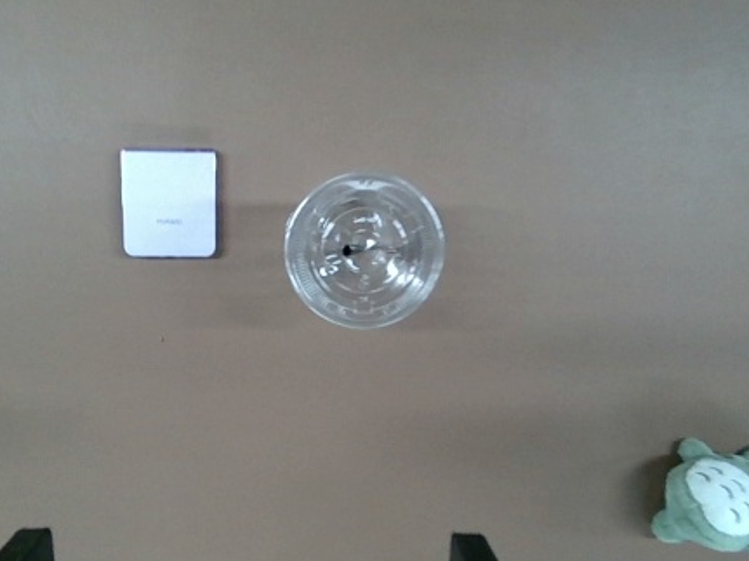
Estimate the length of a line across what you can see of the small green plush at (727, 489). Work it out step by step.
Actual size: about 7.7 cm
Edges: (717, 549), (733, 456)
Size in the image = sqrt((733 - 717)^2 + (549 - 456)^2) = 94 px
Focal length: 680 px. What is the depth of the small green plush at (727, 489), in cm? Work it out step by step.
Depth = focal length * actual size / size in the image = 680 * 7.7 / 94 = 55.7 cm
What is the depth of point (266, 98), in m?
0.541
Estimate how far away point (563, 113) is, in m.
0.544
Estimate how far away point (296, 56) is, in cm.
53.6
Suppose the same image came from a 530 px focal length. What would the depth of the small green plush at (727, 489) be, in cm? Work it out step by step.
Depth = focal length * actual size / size in the image = 530 * 7.7 / 94 = 43.4 cm
